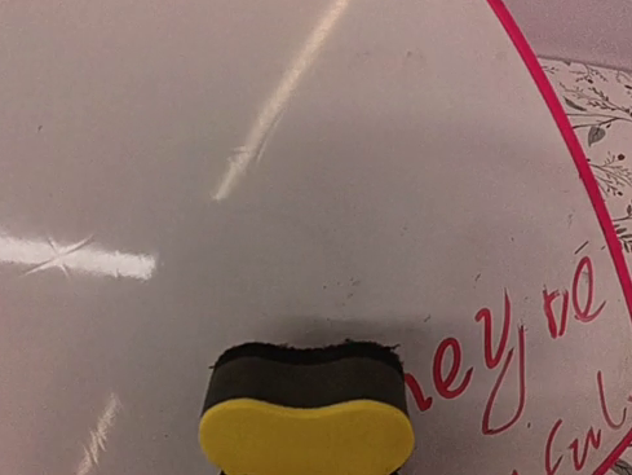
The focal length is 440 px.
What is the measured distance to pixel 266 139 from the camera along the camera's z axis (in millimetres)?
116

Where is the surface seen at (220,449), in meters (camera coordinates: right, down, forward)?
(-0.017, 0.037, 0.070)

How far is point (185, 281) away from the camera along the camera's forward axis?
110mm

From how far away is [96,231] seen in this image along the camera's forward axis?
4.09 inches

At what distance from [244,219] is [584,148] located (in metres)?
0.309

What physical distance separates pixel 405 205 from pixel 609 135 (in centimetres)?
29.8

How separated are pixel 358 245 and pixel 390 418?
60mm

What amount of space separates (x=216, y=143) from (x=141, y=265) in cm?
3.7

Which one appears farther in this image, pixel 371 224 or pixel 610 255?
pixel 610 255

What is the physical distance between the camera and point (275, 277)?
116 millimetres

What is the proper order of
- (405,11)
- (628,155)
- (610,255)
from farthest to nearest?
(628,155) → (610,255) → (405,11)

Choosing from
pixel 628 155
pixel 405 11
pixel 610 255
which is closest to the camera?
pixel 405 11

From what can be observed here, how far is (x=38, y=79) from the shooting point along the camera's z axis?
0.098m

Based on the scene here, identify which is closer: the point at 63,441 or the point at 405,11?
the point at 63,441

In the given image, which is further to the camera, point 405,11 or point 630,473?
point 630,473

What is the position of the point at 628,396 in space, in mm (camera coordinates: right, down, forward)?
(143, 72, 157)

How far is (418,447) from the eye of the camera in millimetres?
126

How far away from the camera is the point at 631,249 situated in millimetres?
239

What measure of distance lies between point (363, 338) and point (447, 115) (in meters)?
0.072

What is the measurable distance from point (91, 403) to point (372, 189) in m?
0.098

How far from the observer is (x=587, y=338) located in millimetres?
146

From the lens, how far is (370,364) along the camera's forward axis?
78mm

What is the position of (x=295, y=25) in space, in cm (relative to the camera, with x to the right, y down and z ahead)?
(-0.6, -6.1, 11.7)
